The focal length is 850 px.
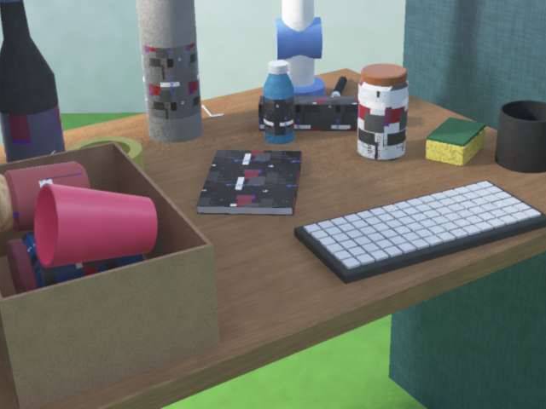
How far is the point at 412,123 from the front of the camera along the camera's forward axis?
141.0cm

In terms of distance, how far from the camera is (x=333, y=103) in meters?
1.370

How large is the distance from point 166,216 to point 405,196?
39.0cm

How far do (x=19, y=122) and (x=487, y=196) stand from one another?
60.8 cm

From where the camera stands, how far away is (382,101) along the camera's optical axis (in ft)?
4.025

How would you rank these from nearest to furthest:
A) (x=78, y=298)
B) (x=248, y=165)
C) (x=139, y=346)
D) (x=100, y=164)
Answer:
1. (x=78, y=298)
2. (x=139, y=346)
3. (x=100, y=164)
4. (x=248, y=165)

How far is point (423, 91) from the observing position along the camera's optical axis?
1745 mm

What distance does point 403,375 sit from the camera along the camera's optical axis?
208.7 centimetres

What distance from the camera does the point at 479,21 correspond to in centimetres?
155.9

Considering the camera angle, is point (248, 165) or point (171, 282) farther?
point (248, 165)

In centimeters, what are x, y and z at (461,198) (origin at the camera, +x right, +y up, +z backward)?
(24.8, 0.7, -111.9)

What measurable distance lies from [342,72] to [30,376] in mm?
1039

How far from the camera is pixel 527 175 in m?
1.220

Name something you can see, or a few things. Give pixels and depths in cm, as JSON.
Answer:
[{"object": "cup", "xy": [90, 225], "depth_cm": 82.7}, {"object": "sponge", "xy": [455, 141], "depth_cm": 124.0}, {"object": "mug", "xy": [532, 137], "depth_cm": 120.0}, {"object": "keyboard", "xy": [418, 230], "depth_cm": 104.8}]

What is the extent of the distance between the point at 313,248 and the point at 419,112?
524mm

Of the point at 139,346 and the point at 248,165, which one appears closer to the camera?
the point at 139,346

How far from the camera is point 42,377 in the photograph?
784mm

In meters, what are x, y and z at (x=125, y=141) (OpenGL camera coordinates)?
(-0.214, 0.091, -1.242)
